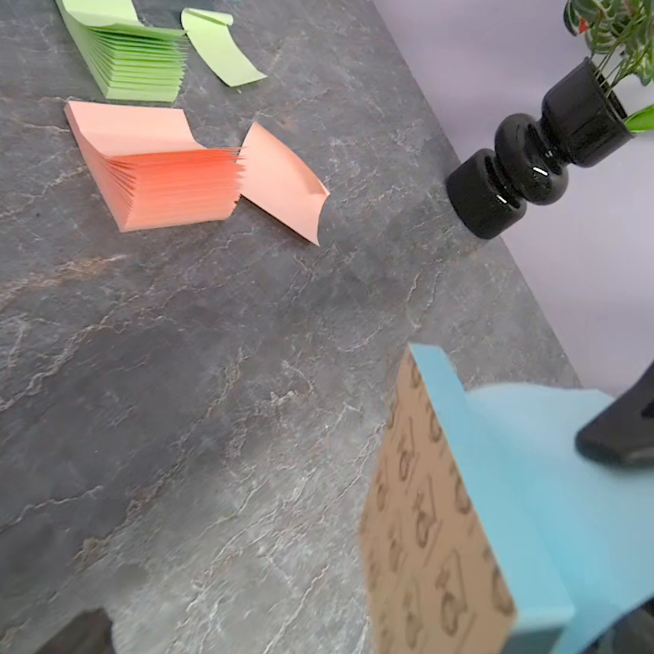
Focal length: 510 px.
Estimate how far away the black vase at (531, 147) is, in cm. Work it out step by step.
Physical size ~ 9.6 cm
Opposite edges: (509, 116), (563, 192)
Apparent size = sqrt((563 - 509)**2 + (192 - 116)**2) = 93 px
Distance = focal length * physical size / apparent size = 510 * 9.6 / 93 = 52.6 cm
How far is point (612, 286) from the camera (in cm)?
63.5
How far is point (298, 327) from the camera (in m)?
0.35
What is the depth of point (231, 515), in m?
0.26
